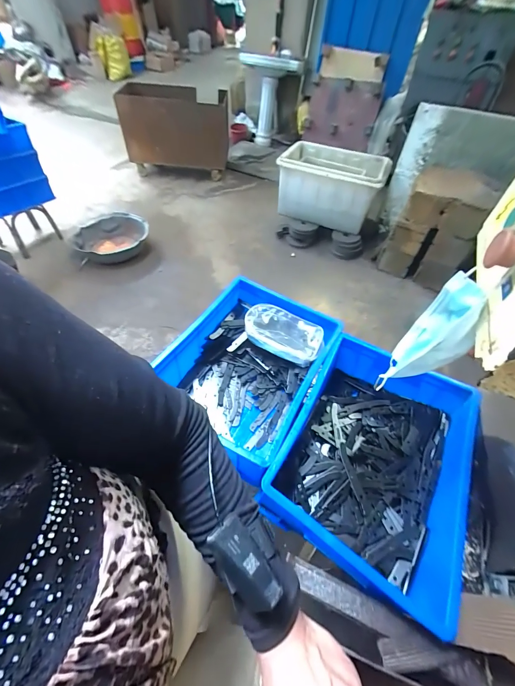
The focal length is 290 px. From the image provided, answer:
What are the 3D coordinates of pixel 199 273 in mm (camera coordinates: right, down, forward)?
(-405, -488, 2027)

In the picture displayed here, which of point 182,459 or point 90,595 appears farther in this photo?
point 182,459

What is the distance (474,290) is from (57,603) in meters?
0.45

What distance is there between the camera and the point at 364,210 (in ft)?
6.60

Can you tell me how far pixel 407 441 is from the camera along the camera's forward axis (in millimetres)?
593

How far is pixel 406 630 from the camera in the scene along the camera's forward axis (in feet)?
1.34

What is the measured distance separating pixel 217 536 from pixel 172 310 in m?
1.66

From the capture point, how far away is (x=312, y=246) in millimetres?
2165

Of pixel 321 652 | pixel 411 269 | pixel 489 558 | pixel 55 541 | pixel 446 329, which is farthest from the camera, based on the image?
pixel 411 269

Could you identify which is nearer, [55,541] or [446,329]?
[55,541]

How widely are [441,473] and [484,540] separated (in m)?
0.11

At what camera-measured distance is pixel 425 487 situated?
0.54 meters

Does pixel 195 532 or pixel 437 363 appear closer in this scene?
pixel 195 532

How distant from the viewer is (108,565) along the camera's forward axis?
0.17 m

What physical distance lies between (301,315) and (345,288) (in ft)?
4.34

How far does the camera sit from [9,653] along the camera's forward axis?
0.421ft

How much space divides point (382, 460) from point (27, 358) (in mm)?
596

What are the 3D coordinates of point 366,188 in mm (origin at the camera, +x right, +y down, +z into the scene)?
(716, -1010, 1903)

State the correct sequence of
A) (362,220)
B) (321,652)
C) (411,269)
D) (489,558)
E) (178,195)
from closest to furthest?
(321,652) → (489,558) → (411,269) → (362,220) → (178,195)

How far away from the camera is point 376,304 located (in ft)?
5.73

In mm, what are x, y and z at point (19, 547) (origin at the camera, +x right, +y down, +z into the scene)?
(-111, 95, 135)

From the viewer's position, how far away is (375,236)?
7.216 ft
